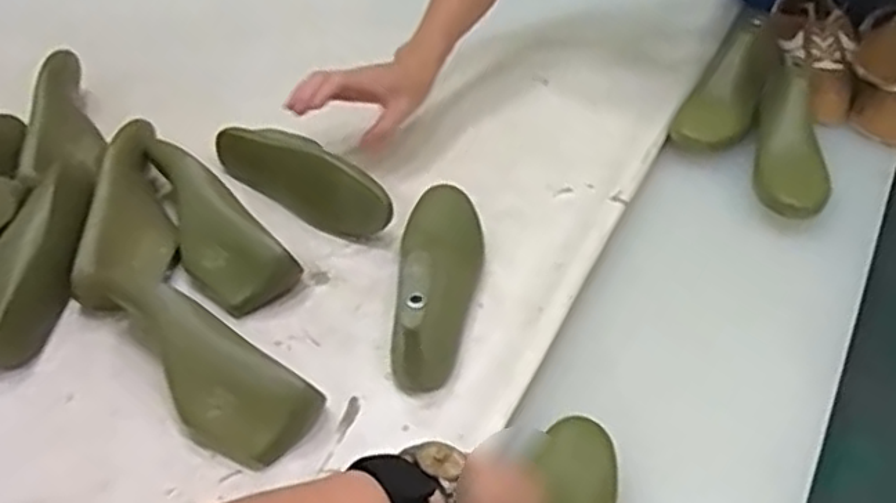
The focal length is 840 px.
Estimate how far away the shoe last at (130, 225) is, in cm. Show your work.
Edges: (145, 119), (92, 309)
Actual size ≈ 18.9 cm
Size in the image = √((145 - 92)² + (309 - 119)²) = 197 px
Distance from the camera = focal length × actual size / size in the image = 840 × 18.9 / 197 = 80.6 cm
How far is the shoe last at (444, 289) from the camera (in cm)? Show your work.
Edges: (448, 183), (429, 392)
Actual size ≈ 18.9 cm
Size in the image = √((448 - 429)² + (392 - 183)²) = 210 px
Distance from the camera = focal length × actual size / size in the image = 840 × 18.9 / 210 = 75.6 cm
